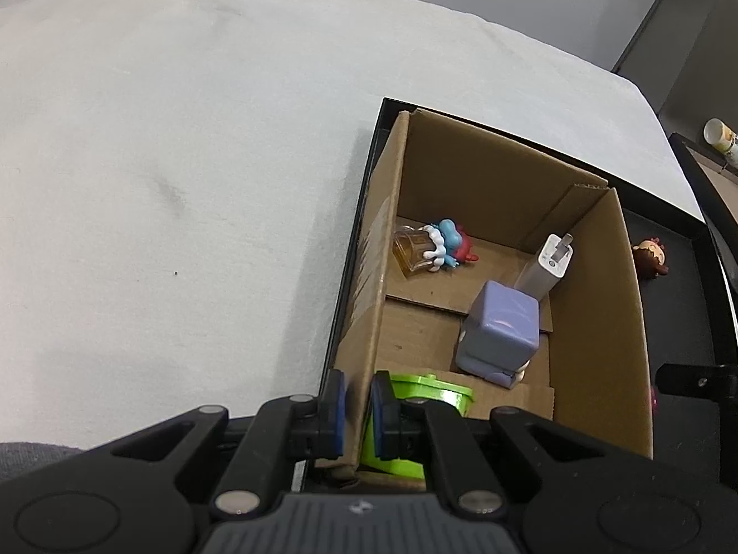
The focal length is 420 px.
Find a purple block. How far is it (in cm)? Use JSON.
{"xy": [501, 328], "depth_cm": 21.7}
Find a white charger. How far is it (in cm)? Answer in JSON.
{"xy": [547, 268], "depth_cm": 24.0}
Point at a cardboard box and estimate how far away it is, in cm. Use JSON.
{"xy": [439, 167], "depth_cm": 25.0}
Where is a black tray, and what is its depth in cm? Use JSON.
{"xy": [687, 310], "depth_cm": 32.6}
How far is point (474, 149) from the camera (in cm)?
23.5
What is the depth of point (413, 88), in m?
0.407
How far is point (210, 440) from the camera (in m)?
0.079
